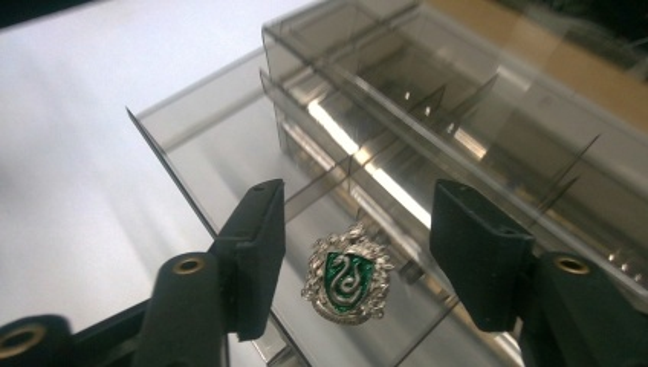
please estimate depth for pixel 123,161 About 252 mm from the camera.
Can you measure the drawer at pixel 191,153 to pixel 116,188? That's roughly 58 mm.
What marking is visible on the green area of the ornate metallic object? A silver snake-shaped design is visible on the green area.
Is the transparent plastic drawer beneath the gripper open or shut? Open
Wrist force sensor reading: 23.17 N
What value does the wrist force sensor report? The wrist force sensor reports 23.17 N.
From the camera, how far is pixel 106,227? Approximately 224 mm.
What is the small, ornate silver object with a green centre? A crest-shaped badge
